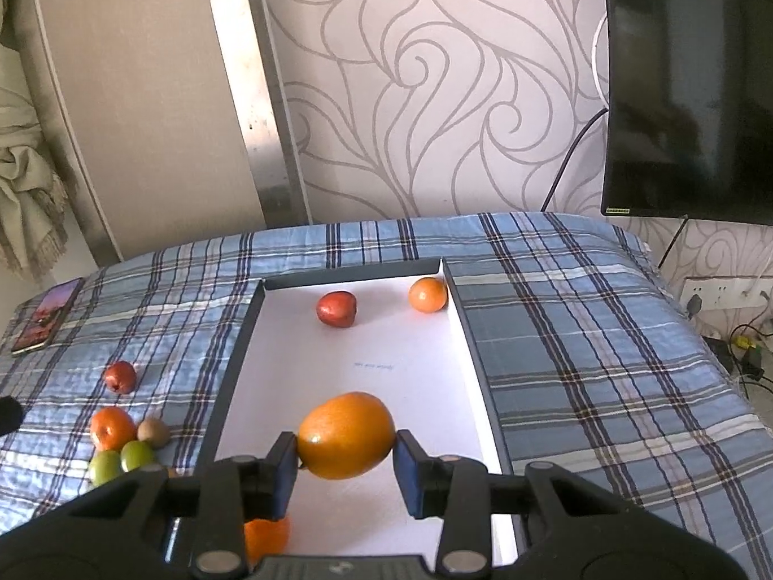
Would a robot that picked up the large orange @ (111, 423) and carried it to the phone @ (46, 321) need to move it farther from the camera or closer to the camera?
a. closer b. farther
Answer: b.
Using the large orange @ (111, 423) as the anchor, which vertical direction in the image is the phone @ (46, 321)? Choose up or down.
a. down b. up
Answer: b.
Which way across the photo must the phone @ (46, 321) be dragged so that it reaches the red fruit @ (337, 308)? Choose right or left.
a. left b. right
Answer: b.
